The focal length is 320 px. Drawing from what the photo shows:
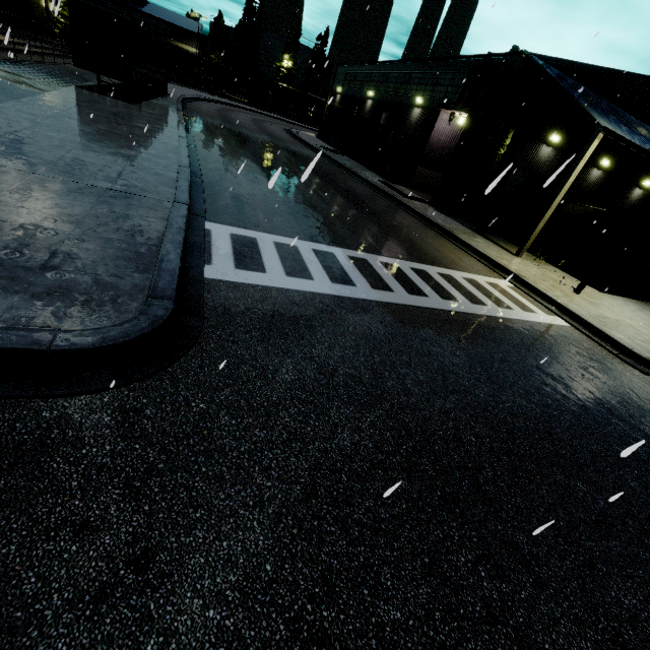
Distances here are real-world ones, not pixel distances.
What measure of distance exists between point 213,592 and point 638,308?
61.0ft

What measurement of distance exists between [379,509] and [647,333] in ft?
42.4

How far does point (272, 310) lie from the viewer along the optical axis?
5559mm

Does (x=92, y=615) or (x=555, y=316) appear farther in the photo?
(x=555, y=316)

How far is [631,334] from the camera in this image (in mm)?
10164

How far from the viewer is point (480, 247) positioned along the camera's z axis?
14469 mm

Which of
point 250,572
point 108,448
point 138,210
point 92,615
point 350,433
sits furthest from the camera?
point 138,210

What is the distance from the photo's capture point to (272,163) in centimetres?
1772

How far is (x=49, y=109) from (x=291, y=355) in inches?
543

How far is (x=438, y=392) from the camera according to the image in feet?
16.6

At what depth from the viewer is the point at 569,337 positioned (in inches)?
354

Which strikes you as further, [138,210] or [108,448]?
[138,210]

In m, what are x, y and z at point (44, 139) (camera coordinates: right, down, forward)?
(-7.30, -4.82, 8.45)

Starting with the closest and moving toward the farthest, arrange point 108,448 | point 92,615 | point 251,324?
point 92,615 → point 108,448 → point 251,324

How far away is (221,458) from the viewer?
312cm

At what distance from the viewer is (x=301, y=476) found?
3.22 meters

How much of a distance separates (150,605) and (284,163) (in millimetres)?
20339

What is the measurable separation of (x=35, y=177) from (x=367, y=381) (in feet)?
24.8

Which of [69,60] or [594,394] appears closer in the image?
[594,394]

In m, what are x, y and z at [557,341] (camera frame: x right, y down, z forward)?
(6.03, 0.44, 8.45)

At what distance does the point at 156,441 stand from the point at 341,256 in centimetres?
678

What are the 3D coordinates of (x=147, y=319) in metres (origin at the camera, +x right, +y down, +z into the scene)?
(-2.17, -0.07, 3.98)

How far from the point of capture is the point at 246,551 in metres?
2.56
